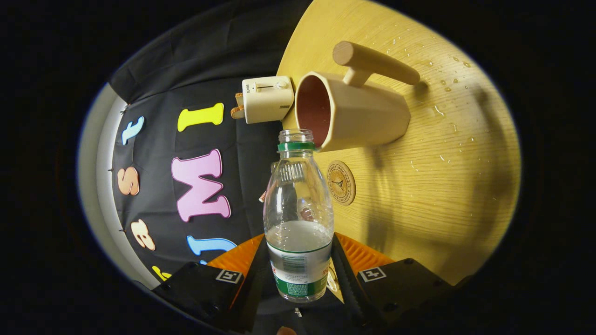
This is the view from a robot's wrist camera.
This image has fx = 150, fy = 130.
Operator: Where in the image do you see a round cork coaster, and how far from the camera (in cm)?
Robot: column 341, row 182, 27.8cm
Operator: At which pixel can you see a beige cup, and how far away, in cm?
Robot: column 354, row 114, 9.2cm
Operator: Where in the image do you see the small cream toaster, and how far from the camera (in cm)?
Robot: column 266, row 99, 36.3cm
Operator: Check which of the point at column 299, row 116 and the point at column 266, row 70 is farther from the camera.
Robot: The point at column 266, row 70
